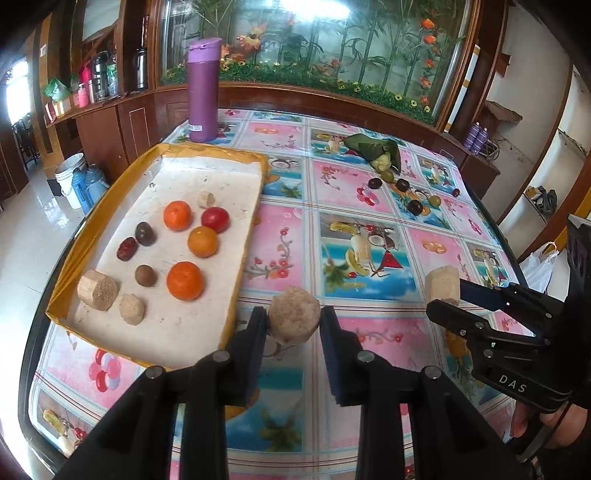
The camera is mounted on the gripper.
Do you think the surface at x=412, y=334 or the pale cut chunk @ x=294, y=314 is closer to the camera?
pale cut chunk @ x=294, y=314
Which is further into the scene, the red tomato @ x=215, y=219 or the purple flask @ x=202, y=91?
purple flask
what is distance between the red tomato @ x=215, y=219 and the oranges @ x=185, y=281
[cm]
8.3
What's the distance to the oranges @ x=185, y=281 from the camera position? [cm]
17.9
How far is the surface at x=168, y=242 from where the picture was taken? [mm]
233
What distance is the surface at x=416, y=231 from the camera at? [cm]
31.9
